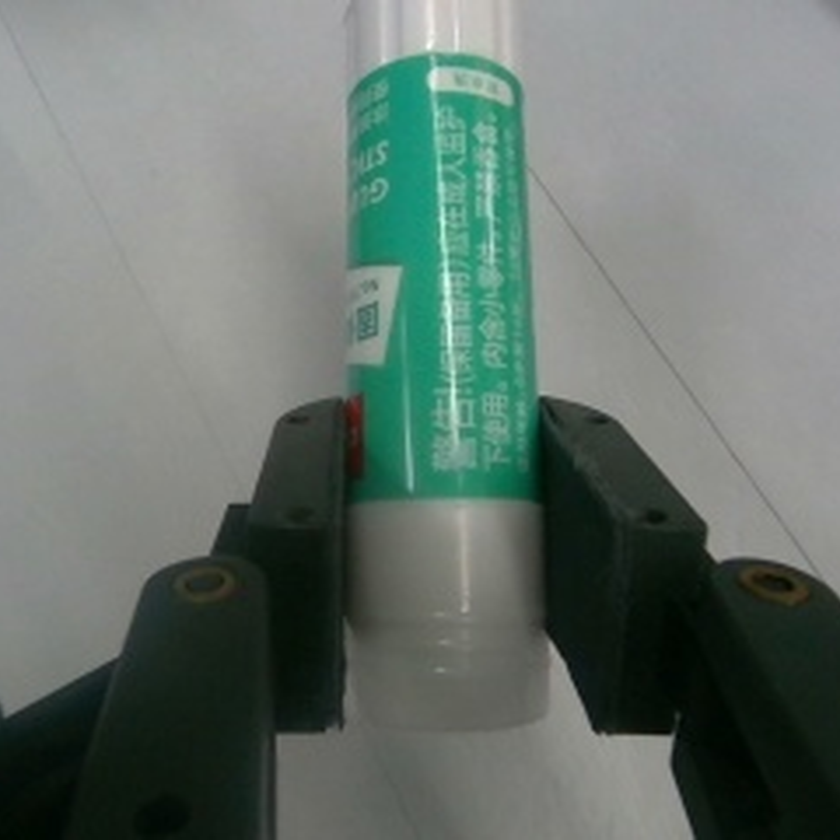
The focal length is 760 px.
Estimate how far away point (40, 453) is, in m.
0.170
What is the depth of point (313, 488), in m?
0.078
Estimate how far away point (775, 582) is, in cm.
7.1
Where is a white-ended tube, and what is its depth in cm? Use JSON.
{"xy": [442, 400], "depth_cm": 8.4}
